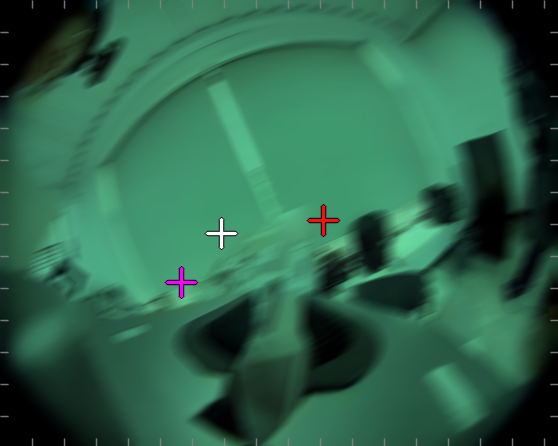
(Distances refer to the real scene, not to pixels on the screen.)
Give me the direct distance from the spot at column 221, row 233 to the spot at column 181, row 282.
69.4 centimeters

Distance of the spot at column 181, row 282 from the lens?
103.5 centimeters

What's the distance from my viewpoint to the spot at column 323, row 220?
91.8 centimeters

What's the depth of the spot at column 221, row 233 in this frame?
95.0 centimeters

